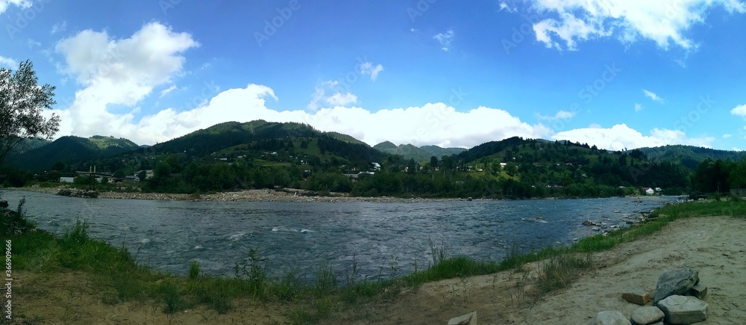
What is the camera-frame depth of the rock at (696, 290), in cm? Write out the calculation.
Edge pixels: (690, 288), (706, 294)
Real size parallel to the image plane ≈ 25.8 cm
Size in pixels = √((706 - 690)² + (294 - 288)²) = 17 px
Focal length ≈ 380 px
Distance = focal length × real size / size in pixels = 380 × 25.8 / 17 = 576.7 cm
